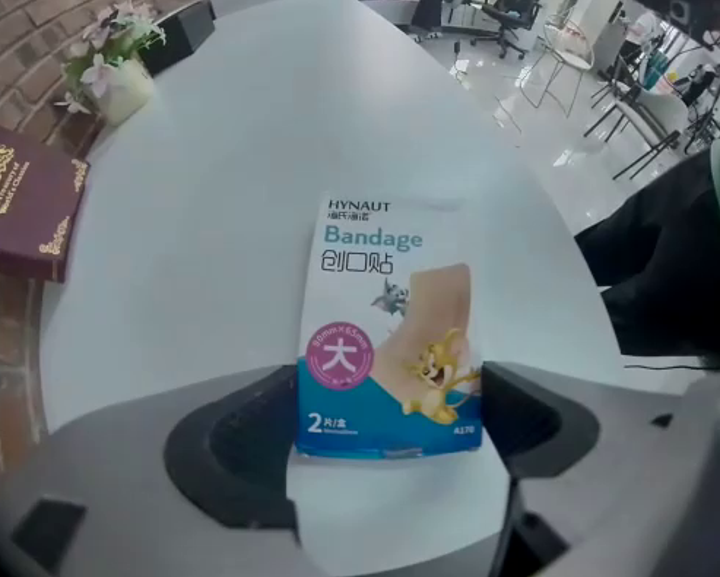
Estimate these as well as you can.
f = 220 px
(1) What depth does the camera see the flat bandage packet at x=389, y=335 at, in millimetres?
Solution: About 91 mm
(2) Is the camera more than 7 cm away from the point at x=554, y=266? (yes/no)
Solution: Yes
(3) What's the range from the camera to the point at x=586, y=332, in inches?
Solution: About 4.1 in
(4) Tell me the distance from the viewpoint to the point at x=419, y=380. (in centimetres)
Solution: About 8.4 cm
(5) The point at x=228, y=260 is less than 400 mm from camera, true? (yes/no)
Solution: Yes
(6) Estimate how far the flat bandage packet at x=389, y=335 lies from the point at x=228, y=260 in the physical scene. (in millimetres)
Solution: About 127 mm
